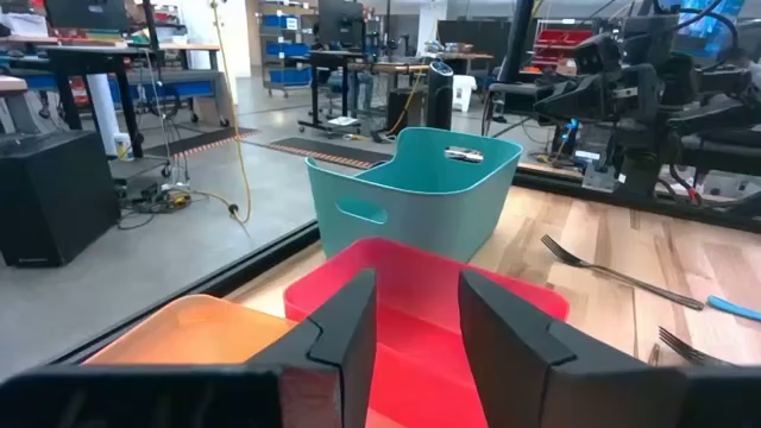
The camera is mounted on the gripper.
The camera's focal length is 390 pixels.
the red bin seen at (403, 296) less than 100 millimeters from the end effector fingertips No.
